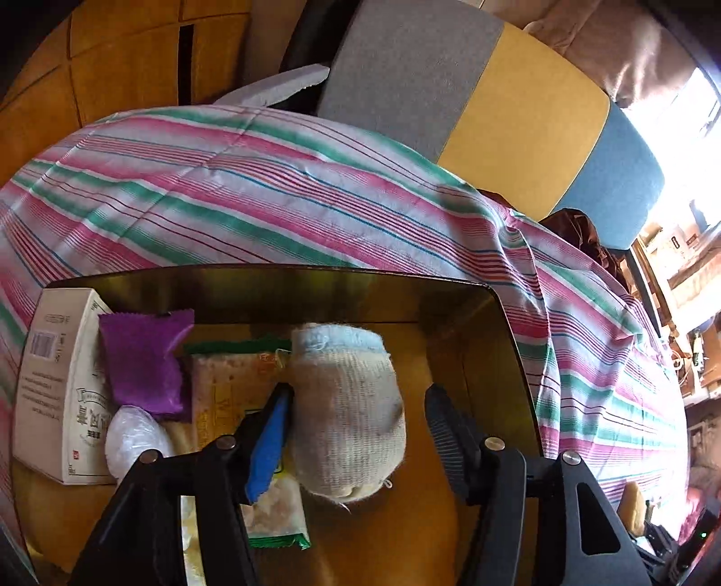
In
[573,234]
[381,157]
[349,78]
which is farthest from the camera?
[349,78]

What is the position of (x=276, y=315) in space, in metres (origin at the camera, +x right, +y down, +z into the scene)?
(-0.046, 0.000, 0.151)

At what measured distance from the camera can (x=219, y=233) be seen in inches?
7.19

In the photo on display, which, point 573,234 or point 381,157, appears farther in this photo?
point 573,234

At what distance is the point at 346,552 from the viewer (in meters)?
0.109

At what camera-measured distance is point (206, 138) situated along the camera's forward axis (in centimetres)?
22.7

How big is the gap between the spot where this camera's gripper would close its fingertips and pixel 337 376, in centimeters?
2.3

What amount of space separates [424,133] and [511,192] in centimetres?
30.0

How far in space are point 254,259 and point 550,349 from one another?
0.775 ft

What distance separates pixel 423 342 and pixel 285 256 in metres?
0.112

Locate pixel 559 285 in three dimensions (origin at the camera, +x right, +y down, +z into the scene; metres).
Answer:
(0.231, -0.034, 0.255)

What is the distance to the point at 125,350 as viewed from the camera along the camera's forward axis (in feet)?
0.317

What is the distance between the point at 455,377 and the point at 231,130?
329 millimetres

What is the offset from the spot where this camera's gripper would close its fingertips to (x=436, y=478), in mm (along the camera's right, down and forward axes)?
(47, 63, 10)

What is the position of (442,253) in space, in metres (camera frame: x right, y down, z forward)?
(0.072, -0.053, 0.225)

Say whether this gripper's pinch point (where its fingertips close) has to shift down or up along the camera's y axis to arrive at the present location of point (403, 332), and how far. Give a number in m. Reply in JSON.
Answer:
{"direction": "up", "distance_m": 0.024}

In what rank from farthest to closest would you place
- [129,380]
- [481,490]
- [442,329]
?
[442,329], [129,380], [481,490]

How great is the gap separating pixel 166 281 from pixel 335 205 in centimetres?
15.2

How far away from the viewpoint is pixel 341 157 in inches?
9.87

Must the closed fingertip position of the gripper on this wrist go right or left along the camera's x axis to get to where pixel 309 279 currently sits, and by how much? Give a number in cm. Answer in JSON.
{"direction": "left", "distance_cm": 2.3}

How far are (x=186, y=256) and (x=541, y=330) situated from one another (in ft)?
0.911

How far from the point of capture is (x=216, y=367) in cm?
12.4

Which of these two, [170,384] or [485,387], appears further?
[485,387]

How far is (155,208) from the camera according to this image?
0.178 meters

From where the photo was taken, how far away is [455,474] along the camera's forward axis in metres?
0.074

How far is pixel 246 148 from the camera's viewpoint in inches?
9.06

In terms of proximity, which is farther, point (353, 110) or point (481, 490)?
point (353, 110)
